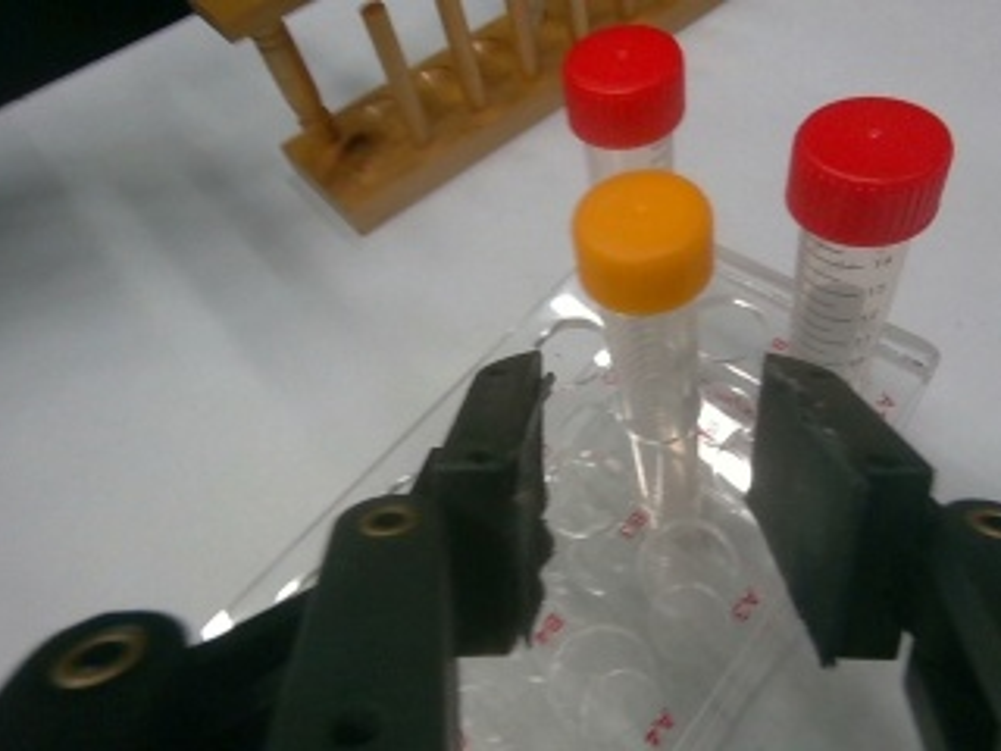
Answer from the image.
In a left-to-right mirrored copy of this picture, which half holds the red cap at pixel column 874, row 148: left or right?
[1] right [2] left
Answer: 2
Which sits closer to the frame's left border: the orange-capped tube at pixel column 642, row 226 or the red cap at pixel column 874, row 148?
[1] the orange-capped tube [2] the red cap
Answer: 1
